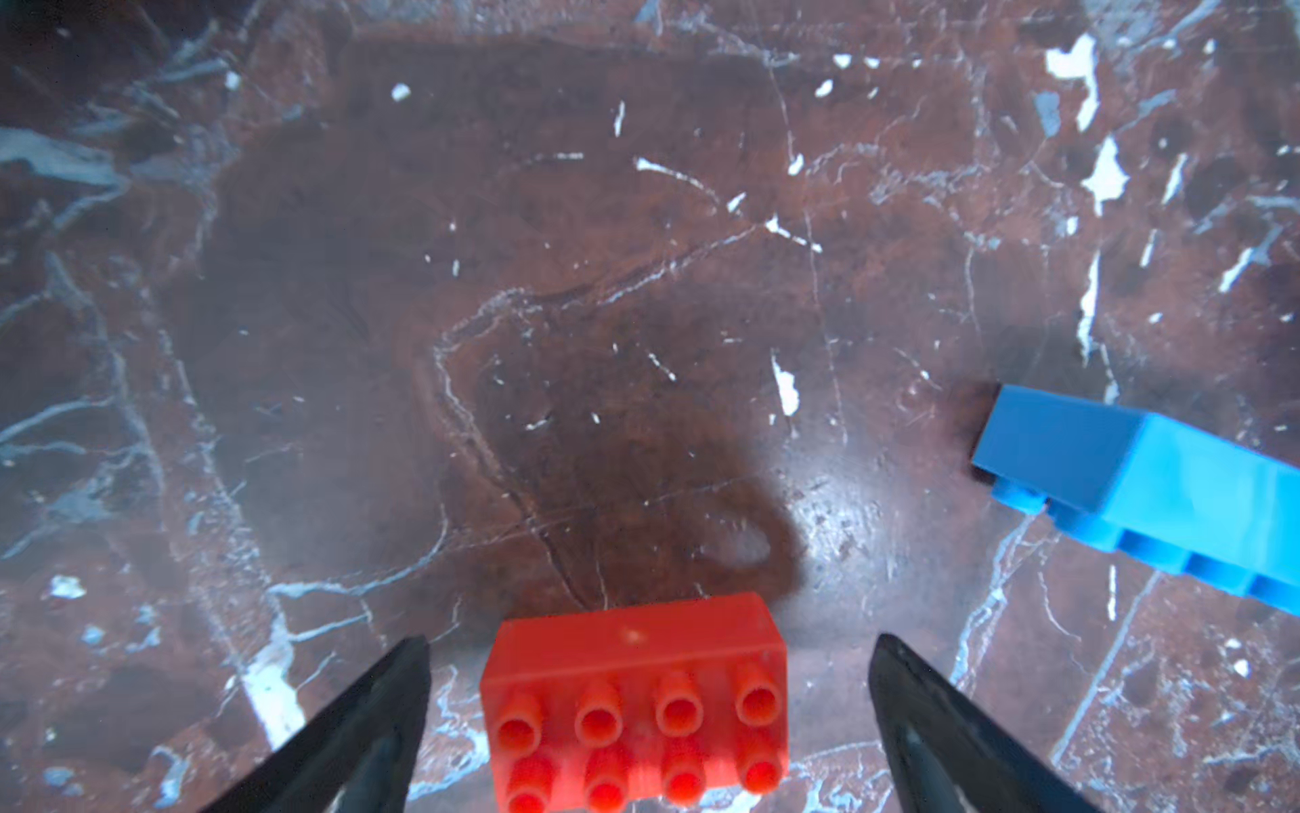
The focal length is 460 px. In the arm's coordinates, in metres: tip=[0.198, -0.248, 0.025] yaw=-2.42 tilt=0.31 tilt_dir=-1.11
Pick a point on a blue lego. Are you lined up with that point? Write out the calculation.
Blue lego: at (1139, 485)
Going straight down, the gripper lands at: (644, 668)
Error right in the image ≈ 0.087 m
Error up in the image ≈ 0.040 m
Image right, in the arm's axes = (cos(yaw), sin(yaw)) = (cos(-2.42), sin(-2.42)) = (-0.751, -0.661)
Image up, in the arm's axes = (-sin(yaw), cos(yaw)) = (0.661, -0.751)
Move = error right * image right + error up * image up = 0.087 * (-0.751, -0.661) + 0.040 * (0.661, -0.751) = (-0.039, -0.088) m
Target = tip + move = (0.198, -0.248) + (-0.039, -0.088) = (0.159, -0.336) m
Length of the move = sqrt((-0.039)^2 + (-0.088)^2) = 0.096 m
Lined up (within 0.02 m)? 0.096 >= 0.02, so no
